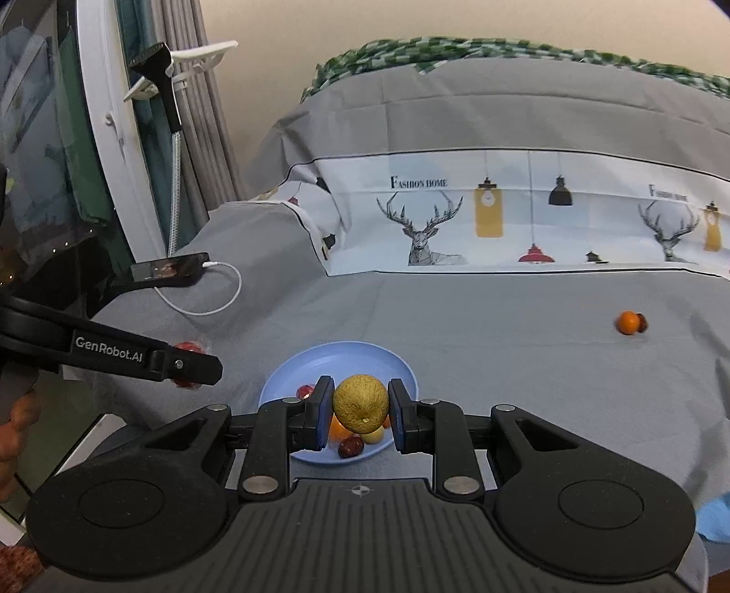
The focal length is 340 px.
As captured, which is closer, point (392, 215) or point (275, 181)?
point (392, 215)

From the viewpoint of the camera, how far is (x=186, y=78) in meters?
0.69

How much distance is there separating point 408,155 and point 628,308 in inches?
22.12

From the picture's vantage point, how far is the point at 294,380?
1.513 feet

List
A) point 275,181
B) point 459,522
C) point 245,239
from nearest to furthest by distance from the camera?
1. point 459,522
2. point 245,239
3. point 275,181

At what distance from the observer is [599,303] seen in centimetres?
50.2

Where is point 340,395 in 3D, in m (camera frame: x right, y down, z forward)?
(-0.008, 0.033, 0.124)

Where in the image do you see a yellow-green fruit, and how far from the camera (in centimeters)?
[360,403], 12.1 centimeters

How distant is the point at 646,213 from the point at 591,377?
19.17 inches

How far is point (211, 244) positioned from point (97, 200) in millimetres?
1110

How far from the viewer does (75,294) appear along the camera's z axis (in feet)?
3.84

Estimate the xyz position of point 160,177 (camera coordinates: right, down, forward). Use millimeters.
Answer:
(-638, -407, 889)

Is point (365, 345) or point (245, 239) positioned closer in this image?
point (365, 345)

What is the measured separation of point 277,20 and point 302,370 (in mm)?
1042

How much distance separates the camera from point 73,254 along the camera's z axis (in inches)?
45.02

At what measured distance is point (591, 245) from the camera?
0.62m

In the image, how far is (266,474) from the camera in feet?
0.20

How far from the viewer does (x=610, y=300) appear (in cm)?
50.1
